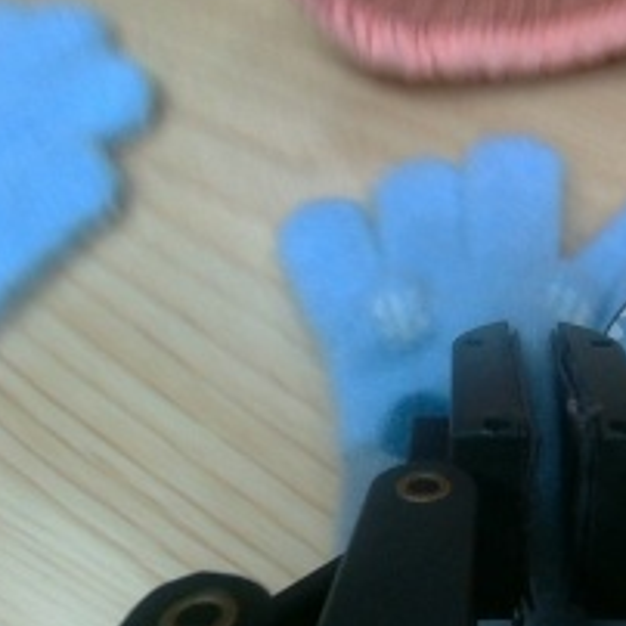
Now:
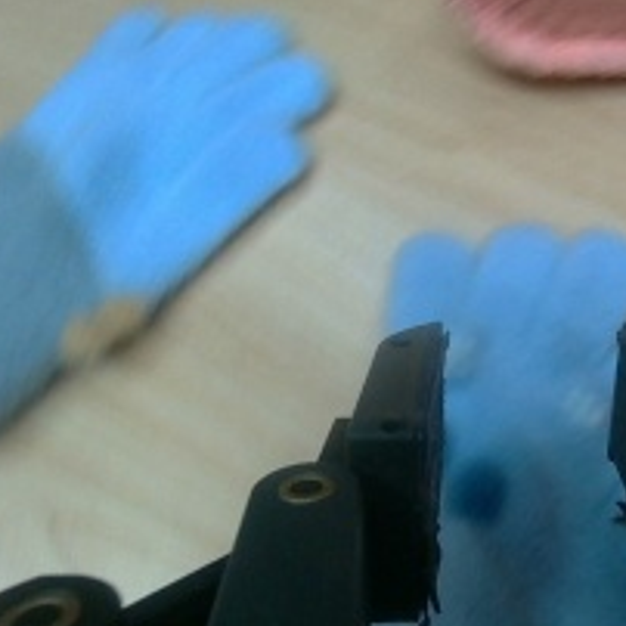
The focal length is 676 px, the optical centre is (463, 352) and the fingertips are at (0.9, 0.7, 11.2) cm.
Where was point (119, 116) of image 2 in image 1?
out of view
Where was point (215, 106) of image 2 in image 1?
[13, 116]
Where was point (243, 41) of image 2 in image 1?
[54, 34]
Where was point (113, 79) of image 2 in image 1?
out of view
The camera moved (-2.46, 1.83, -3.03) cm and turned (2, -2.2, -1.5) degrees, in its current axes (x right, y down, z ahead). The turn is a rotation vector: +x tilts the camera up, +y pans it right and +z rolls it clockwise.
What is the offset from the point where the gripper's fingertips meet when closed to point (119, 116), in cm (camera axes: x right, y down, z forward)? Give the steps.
In image 1: out of view, so can't triangulate
Estimated depth ≈ 17.6 cm
Right of the camera = (x - centre x) · depth / focal length = (119 - 463) · 17.6 / 676 = -9.0 cm
Down from the camera = (y - centre y) · depth / focal length = (116 - 352) · 17.6 / 676 = -6.1 cm
Offset = (right, down, depth) - fingertips = (-9.0, -6.1, 17.6) - (0.9, 0.7, 11.2) = (-9.9, -6.8, 6.4) cm
Between the fingers? no
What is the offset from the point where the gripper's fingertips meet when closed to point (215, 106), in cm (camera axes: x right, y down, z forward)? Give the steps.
In image 1: (13, 116)
Lens distortion: small
Corrected for the turn = (13, 116) rotated by (-2, 2.2, 1.5) degrees = (60, 137)
Parallax in x = 60 - 215 = -155 px
Pixels from centre = 60 - 463 = -403 px
Depth = (focal length · move right - pixels from centre · move ahead) / parallax = (676 · (-2.46) - (-403) · (-3.03)) / (-155) = (-1662.96 - 1221.09) / (-155) = -2884.05 / (-155) = 18.6 cm
Right of the camera = (x - centre x) · depth / focal length = (215 - 463) · 18.6 / 676 = -6.8 cm
Down from the camera = (y - centre y) · depth / focal length = (106 - 352) · 18.6 / 676 = -6.8 cm
Offset = (right, down, depth) - fingertips = (-6.8, -6.8, 18.6) - (0.9, 0.7, 11.2) = (-7.7, -7.5, 7.4) cm
Between the fingers? no
